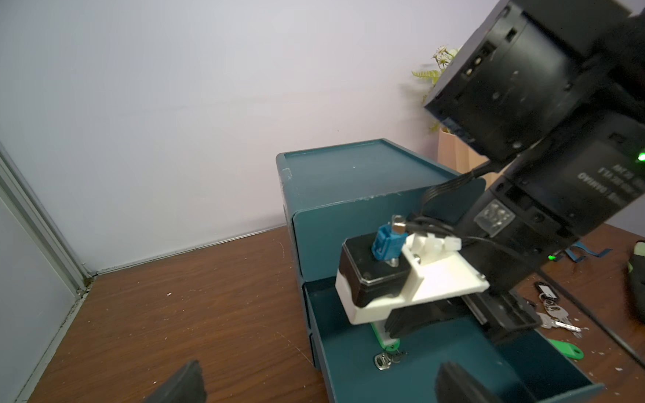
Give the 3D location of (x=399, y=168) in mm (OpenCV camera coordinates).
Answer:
(87, -33, 283)

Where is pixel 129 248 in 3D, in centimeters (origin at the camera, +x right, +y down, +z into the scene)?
(-45.1, 10.3, 56.1)

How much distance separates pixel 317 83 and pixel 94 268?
2.129 ft

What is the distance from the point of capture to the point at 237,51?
1.662 ft

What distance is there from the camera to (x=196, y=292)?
1.488 feet

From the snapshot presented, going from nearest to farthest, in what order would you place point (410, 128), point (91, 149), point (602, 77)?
point (602, 77)
point (91, 149)
point (410, 128)

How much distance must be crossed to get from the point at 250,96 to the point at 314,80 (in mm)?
148

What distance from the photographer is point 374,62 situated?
2.026 ft

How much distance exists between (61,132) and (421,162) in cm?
62.1

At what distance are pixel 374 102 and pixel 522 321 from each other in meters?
0.584

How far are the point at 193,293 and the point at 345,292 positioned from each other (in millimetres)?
417

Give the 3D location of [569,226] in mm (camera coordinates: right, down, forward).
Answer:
(134, 13, 135)

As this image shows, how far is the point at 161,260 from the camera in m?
0.547

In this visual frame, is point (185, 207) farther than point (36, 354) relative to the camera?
Yes

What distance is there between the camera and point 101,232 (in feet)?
1.743

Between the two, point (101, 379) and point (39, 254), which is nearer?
point (101, 379)

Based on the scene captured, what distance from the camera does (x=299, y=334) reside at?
358mm

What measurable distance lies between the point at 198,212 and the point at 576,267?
78.0 centimetres

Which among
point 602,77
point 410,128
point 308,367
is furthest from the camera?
point 410,128

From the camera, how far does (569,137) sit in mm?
134

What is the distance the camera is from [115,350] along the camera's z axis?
0.358 meters

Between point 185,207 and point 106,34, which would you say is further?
point 185,207

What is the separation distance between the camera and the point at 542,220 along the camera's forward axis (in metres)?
0.141
